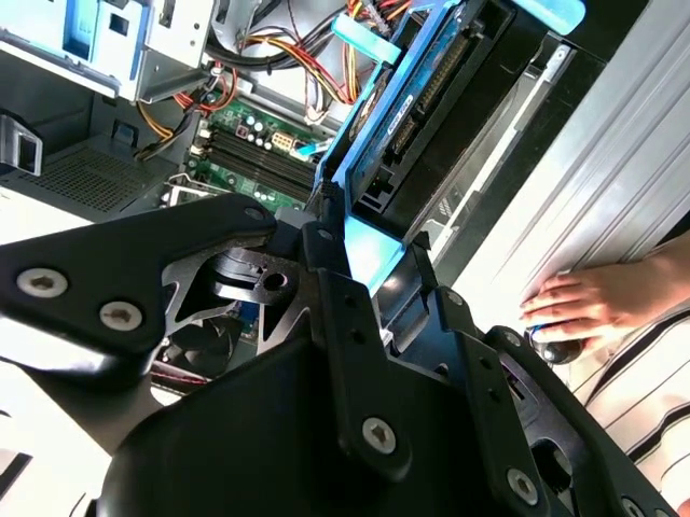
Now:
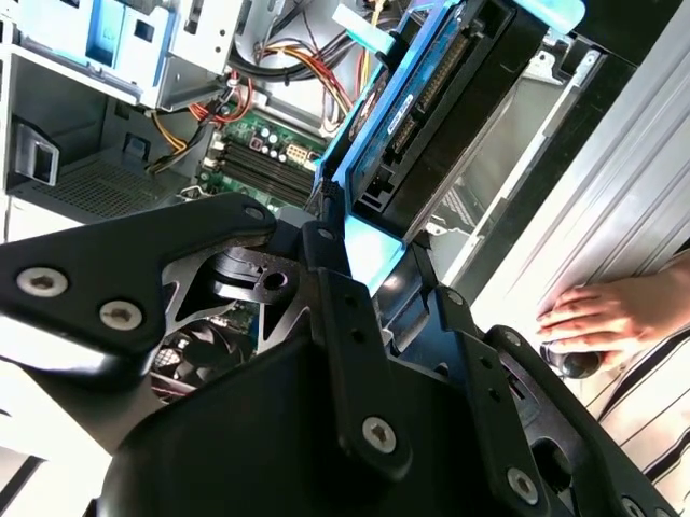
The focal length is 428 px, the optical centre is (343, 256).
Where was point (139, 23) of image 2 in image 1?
[114, 16]
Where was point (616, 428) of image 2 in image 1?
[601, 411]
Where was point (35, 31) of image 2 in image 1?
[12, 25]
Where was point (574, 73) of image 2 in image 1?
[544, 68]
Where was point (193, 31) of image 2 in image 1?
[168, 25]
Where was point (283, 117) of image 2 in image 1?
[268, 105]
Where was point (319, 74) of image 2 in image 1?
[303, 63]
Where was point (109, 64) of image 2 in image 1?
[86, 57]
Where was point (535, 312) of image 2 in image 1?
[520, 299]
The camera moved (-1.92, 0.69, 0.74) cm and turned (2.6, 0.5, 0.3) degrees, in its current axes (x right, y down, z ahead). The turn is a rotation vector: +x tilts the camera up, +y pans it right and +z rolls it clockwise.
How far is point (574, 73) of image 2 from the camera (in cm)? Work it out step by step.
Same point in image 1: (544, 68)
Lens distortion: small
With the camera's turn undone = (544, 68) rotated by (-2.6, -0.5, -0.3) degrees = (535, 90)
Shift in x = 535 - 574 = -39 px
Pixels from centre = 535 - 343 = 192 px
Depth = (focal length * move right - pixels from centre * move ahead) / shift = (428 * (-1.92) - 192 * 0.74) / (-39) = (-821.76 - 142.08) / (-39) = -963.84 / (-39) = 24.7 cm
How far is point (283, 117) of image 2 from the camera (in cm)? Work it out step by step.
Same point in image 1: (268, 105)
Lens distortion: small
With the camera's turn undone = (268, 105) rotated by (-2.6, -0.5, -0.3) degrees = (265, 127)
Shift in x = 265 - 283 = -18 px
Pixels from centre = 265 - 343 = -78 px
Depth = (focal length * move right - pixels from centre * move ahead) / shift = (428 * (-1.92) - (-78) * 0.74) / (-18) = (-821.76 - (-57.72)) / (-18) = -764.04 / (-18) = 42.4 cm
